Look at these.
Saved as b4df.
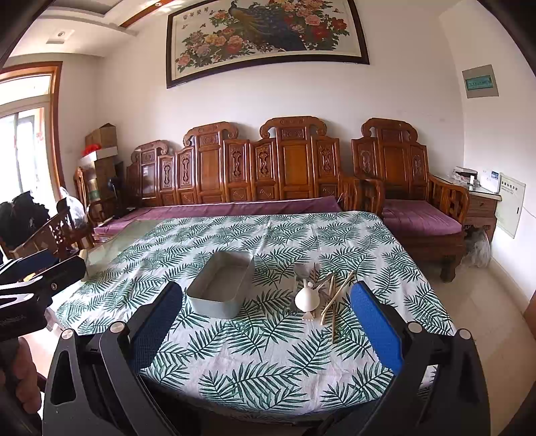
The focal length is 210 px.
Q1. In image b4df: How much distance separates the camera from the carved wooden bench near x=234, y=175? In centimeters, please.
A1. 161

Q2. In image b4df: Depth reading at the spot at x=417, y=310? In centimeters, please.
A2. 35

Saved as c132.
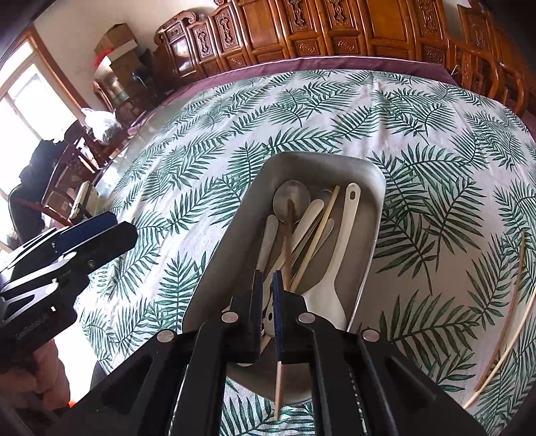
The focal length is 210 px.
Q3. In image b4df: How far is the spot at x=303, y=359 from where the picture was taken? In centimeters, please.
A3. 31

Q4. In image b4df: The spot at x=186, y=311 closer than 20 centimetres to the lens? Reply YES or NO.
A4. NO.

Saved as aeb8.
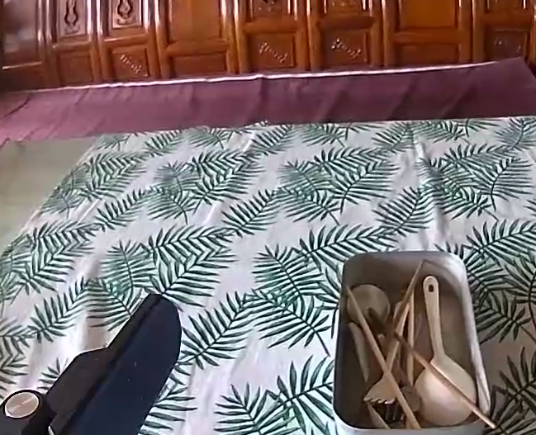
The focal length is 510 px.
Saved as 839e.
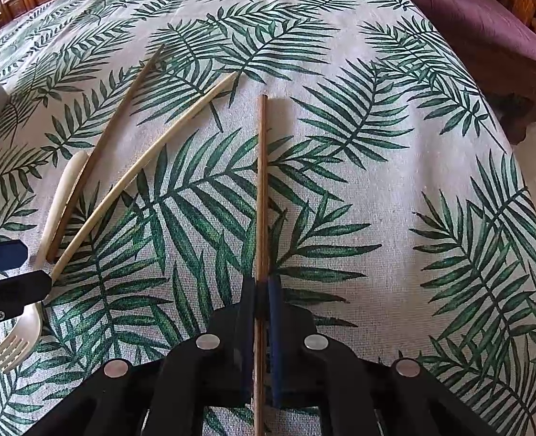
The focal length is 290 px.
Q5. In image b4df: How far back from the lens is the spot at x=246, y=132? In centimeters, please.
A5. 156

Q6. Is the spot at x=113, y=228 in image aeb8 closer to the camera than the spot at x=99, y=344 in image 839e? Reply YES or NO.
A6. NO.

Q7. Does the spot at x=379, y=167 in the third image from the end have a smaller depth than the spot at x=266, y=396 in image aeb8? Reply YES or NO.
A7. YES.

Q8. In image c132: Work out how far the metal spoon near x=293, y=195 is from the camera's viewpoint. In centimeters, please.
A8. 22

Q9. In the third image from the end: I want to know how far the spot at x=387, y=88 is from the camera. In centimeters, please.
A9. 30

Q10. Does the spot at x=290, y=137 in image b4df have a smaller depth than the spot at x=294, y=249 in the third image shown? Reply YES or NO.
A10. NO.

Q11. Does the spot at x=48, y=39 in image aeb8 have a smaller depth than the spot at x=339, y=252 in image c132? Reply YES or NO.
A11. NO.

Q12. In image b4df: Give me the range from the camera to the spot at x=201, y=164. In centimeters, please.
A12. 165

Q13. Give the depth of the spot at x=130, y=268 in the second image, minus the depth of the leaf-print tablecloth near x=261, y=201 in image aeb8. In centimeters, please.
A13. -44

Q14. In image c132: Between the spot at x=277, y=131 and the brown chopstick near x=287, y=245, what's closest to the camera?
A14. brown chopstick near x=287, y=245

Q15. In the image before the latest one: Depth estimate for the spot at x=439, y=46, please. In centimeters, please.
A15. 136

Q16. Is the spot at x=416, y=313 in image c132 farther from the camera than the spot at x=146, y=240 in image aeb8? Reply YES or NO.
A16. NO.

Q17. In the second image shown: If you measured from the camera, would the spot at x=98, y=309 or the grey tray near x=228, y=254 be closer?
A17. grey tray near x=228, y=254

